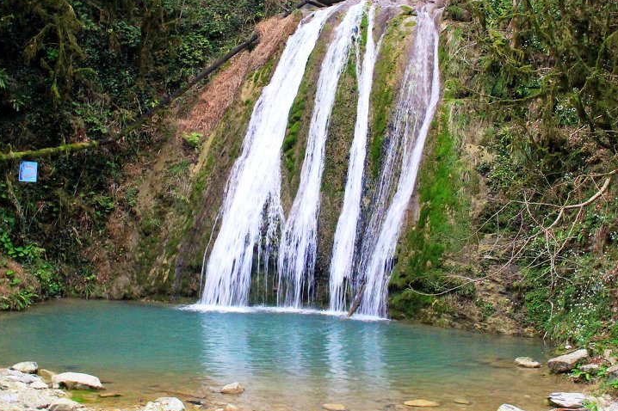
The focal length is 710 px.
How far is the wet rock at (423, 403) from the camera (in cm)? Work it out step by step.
Endpoints: (403, 403), (439, 403)
Actual span ≈ 31.0 cm
Span in pixels = 439 - 403 = 36 px
Distance = focal length × actual span / span in pixels = 710 × 31.0 / 36 = 611.4 cm
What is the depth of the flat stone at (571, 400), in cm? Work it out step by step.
Endpoints: (547, 396), (589, 399)
Actual span ≈ 35.3 cm
Span in pixels = √((589 - 547)² + (399 - 396)²) = 42 px
Distance = focal length × actual span / span in pixels = 710 × 35.3 / 42 = 596.7 cm
